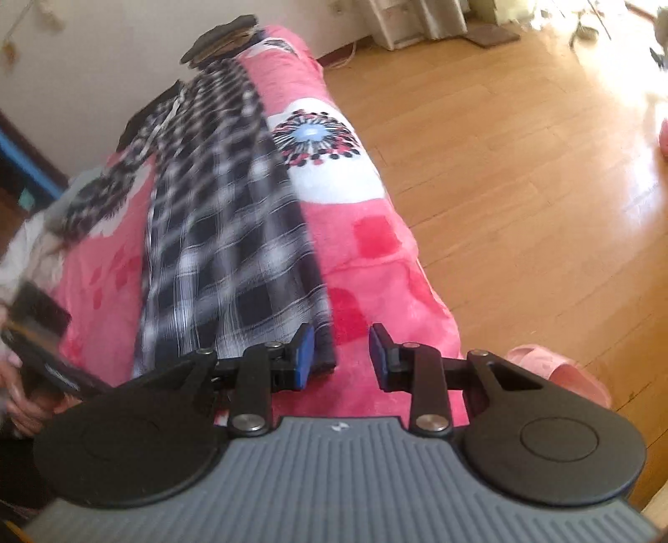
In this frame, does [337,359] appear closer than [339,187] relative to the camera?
Yes

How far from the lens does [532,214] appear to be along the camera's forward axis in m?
0.700

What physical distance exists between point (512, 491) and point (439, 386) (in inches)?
1.40

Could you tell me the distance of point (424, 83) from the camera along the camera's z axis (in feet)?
3.833

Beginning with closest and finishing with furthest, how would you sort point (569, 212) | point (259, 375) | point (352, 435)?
1. point (352, 435)
2. point (259, 375)
3. point (569, 212)

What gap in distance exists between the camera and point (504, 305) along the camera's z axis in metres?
0.622

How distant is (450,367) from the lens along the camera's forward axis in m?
0.087

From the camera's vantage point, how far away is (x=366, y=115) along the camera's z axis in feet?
3.934

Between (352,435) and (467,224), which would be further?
(467,224)

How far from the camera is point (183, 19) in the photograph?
1260mm

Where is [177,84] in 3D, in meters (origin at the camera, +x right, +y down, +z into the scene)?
(-0.611, -0.677, 0.909)

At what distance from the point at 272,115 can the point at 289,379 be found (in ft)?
1.296

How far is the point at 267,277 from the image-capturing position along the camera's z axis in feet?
0.789

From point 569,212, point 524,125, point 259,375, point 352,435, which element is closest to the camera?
point 352,435

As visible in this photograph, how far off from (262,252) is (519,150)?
2.962ft

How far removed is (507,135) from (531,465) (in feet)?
3.513

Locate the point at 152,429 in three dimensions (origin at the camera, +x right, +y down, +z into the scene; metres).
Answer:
(-0.038, 0.034, 0.048)

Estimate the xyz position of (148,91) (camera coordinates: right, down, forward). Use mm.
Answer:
(-1268, -1148, 1539)

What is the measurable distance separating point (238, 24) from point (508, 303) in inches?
43.58

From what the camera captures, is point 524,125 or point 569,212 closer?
point 569,212

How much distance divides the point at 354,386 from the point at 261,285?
109 mm

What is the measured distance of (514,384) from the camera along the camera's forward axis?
2.78 inches

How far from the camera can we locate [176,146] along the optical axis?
52.5 centimetres
